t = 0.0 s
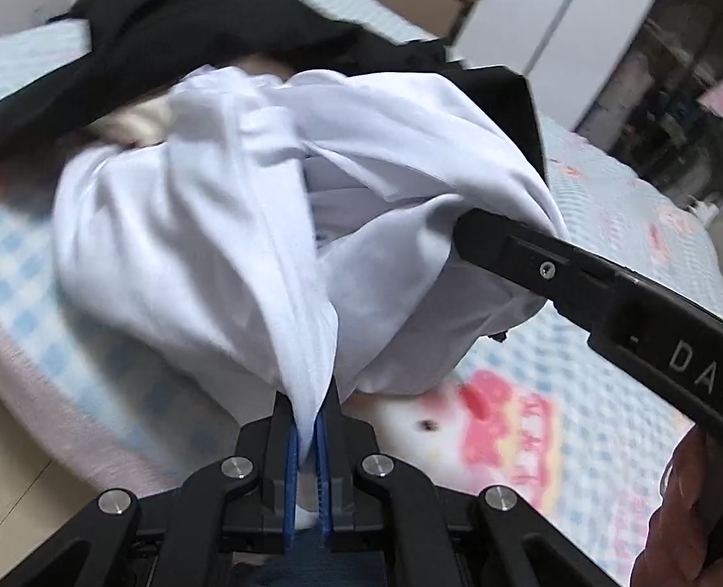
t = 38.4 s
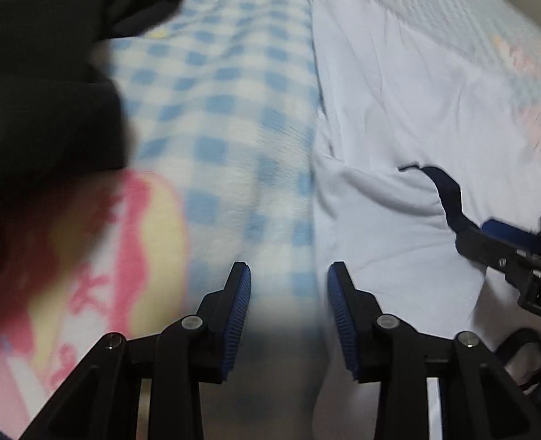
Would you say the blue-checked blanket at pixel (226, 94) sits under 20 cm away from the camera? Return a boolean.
true
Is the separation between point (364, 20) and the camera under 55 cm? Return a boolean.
true
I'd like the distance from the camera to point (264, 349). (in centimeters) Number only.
10.9
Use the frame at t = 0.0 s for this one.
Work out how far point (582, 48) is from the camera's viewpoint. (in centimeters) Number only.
155.2
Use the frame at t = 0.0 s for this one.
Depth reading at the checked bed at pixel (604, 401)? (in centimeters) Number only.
38.1
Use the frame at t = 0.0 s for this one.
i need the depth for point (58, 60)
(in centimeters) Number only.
32.0
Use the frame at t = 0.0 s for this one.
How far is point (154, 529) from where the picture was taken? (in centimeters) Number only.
5.9
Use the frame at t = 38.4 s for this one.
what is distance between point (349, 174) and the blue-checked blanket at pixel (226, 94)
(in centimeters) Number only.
7.7
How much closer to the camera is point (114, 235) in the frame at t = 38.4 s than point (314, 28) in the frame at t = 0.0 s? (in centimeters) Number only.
20.2
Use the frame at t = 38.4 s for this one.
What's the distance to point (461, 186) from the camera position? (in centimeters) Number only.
18.2
